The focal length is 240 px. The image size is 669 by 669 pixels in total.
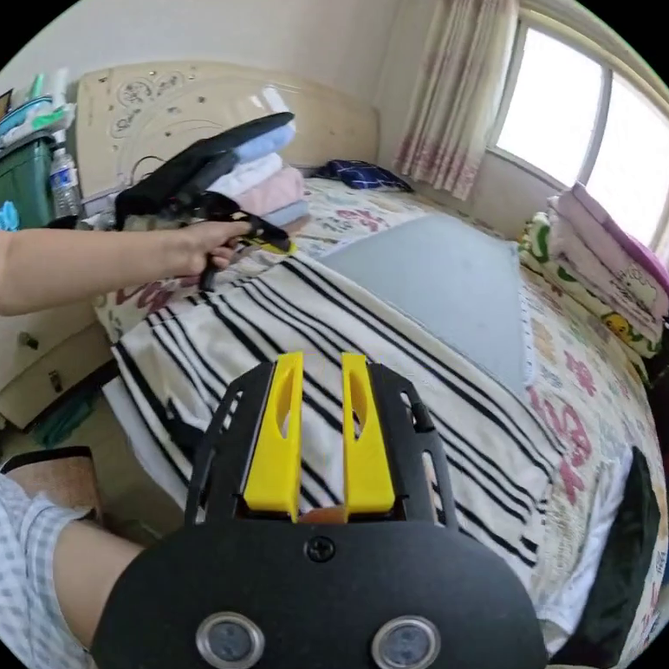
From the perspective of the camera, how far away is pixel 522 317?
0.564 m

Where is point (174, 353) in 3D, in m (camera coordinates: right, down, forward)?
(-0.193, 0.019, 0.257)

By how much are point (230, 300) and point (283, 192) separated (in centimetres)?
37.3

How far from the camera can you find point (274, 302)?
0.353 meters

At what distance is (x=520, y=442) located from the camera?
0.242 meters

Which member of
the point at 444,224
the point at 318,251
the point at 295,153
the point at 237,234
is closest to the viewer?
the point at 237,234

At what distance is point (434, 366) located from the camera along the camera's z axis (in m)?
0.306

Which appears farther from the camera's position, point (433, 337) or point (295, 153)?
point (295, 153)

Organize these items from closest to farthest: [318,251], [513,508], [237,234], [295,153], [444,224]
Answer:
1. [513,508]
2. [237,234]
3. [318,251]
4. [444,224]
5. [295,153]

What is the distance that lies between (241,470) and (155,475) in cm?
19.0

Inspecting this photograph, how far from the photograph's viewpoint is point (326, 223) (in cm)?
74.9

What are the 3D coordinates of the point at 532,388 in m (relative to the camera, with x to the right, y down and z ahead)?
(0.377, 0.090, 0.370)

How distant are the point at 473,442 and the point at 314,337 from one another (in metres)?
0.230

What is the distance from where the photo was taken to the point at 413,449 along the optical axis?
6.9 centimetres

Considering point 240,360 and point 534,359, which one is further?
point 534,359

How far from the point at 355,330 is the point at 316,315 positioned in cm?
5.8

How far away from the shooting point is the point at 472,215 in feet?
5.372

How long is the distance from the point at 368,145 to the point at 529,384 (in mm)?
2176

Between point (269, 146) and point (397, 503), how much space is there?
61.8 centimetres

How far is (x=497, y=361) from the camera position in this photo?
386 mm

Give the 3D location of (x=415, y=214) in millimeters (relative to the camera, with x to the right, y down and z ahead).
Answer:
(408, -605, 1128)

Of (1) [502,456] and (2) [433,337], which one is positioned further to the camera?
(2) [433,337]

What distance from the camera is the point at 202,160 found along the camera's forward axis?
1.013ft
